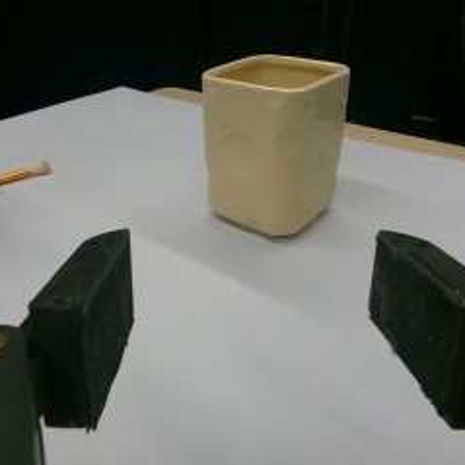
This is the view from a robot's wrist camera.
If this photo were mirrored by mistake, on which side of the makeup brush at x=37, y=170 would the cup at x=273, y=94 appear, right or left?
Answer: left
Were the makeup brush at x=37, y=170 swapped with the cup at x=273, y=94, would the makeup brush at x=37, y=170 move toward the left side of the frame?
Answer: no
A robot reported the cup at x=273, y=94 as the less distant object compared with the makeup brush at x=37, y=170. Was that report accurate?
Answer: yes
To make the cup at x=273, y=94 as far from the camera as the makeup brush at x=37, y=170, which way would the cup at x=273, y=94 need to move, away from the camera or toward the camera?
Answer: away from the camera
